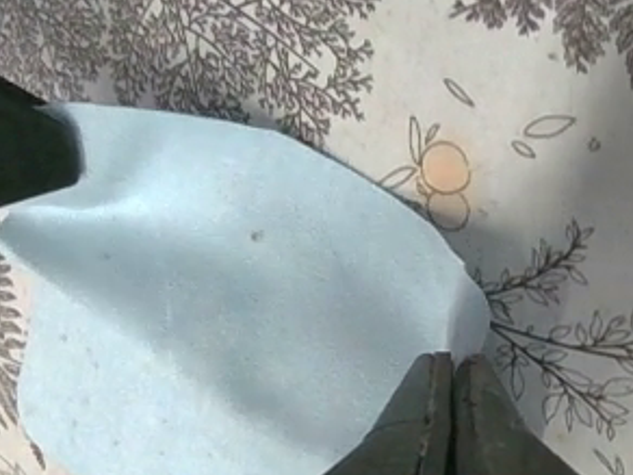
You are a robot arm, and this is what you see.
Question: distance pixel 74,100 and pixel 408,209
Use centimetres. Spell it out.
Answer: nine centimetres

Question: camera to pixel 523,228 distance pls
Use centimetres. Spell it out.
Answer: sixteen centimetres

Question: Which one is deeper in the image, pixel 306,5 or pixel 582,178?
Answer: pixel 306,5

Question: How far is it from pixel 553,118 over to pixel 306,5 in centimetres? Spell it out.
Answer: five centimetres

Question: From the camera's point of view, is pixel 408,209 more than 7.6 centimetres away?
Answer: yes

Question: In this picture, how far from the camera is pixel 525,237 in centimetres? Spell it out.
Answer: sixteen centimetres

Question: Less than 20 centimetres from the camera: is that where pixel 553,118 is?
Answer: yes

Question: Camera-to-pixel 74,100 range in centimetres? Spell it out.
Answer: twenty-two centimetres

